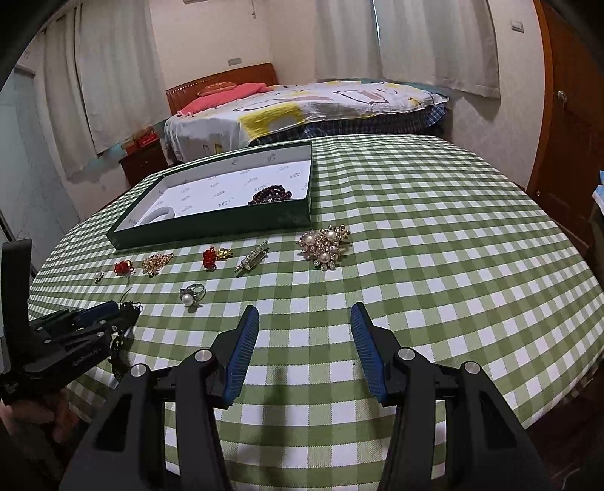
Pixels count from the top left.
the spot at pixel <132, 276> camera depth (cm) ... 23.7
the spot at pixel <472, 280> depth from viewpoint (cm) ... 16.4
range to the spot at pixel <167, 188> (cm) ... 43.2
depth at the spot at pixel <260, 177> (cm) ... 36.7
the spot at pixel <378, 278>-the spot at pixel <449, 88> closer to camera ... spot at pixel <378, 278>
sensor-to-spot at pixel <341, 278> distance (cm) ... 19.2
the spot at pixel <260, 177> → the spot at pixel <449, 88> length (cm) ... 156.1
